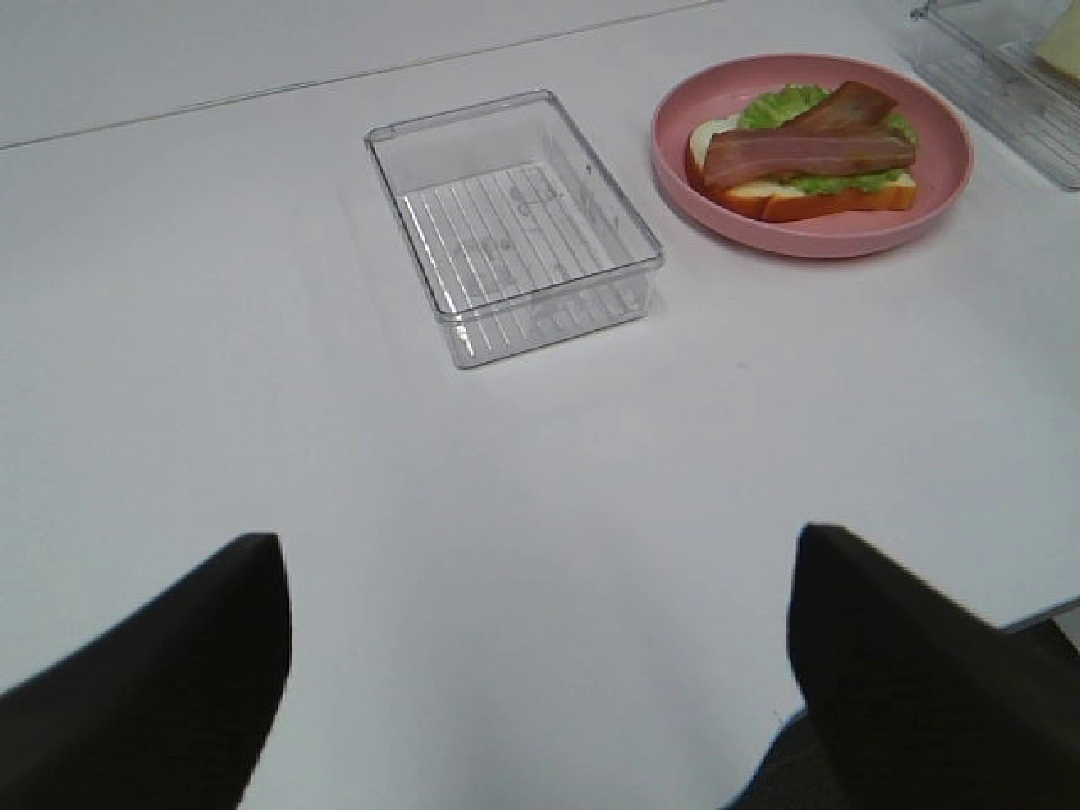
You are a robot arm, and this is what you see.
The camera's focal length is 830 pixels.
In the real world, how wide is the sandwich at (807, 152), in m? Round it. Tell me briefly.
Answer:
Somewhere near 0.15 metres.
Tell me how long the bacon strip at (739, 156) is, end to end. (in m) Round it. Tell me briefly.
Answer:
0.13 metres, roughly.
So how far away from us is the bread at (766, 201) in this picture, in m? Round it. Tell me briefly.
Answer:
The bread at (766, 201) sits about 0.53 metres away.
